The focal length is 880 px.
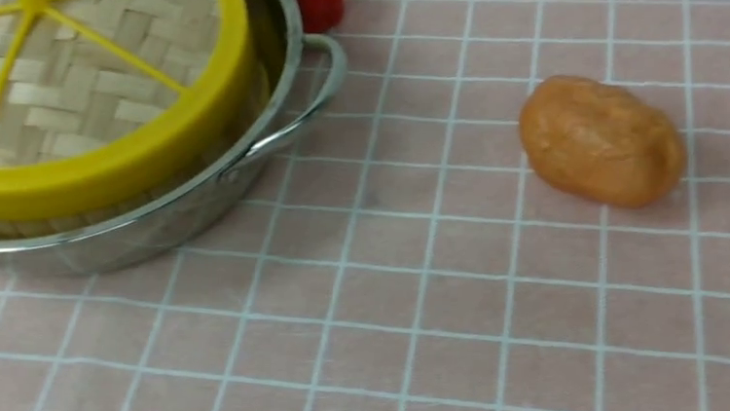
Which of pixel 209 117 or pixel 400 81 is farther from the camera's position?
pixel 400 81

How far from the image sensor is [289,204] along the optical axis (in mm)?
541

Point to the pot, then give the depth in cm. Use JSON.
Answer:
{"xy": [131, 231], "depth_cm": 47.0}

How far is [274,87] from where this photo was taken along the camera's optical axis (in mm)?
539

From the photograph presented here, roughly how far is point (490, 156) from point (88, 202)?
238mm

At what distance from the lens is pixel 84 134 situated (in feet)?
1.528

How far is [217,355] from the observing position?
18.75 inches

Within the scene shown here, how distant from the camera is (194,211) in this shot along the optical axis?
494 mm

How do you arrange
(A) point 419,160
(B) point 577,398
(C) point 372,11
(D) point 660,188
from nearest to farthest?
(B) point 577,398, (D) point 660,188, (A) point 419,160, (C) point 372,11

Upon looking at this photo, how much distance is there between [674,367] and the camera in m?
0.436

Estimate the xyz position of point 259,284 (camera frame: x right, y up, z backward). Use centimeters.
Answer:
(-6.0, -4.5, -50.4)

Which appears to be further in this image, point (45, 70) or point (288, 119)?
point (288, 119)

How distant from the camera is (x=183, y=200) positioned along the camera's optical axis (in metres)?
0.467

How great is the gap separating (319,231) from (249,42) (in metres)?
0.116

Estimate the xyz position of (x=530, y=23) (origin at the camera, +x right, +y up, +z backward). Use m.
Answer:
(0.115, 0.125, -0.620)

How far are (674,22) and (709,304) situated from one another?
22.9 cm

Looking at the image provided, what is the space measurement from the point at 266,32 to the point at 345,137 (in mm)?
81

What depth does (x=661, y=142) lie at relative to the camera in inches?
18.37
